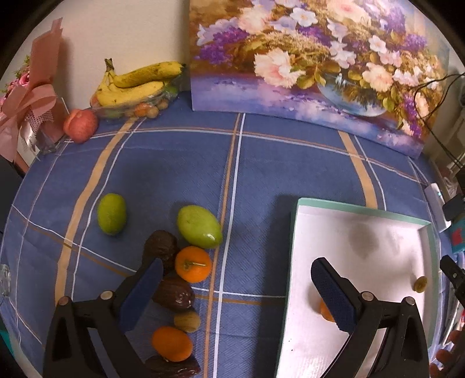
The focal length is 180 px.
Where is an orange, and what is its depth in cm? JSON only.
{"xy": [192, 264], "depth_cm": 15.0}
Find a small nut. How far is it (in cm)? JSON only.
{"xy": [188, 322], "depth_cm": 13.1}
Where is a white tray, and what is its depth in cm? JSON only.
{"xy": [380, 249], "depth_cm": 18.0}
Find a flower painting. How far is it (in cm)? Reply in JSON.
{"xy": [270, 75], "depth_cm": 24.0}
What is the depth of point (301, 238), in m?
0.189
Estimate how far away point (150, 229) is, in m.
0.191
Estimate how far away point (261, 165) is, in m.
0.235
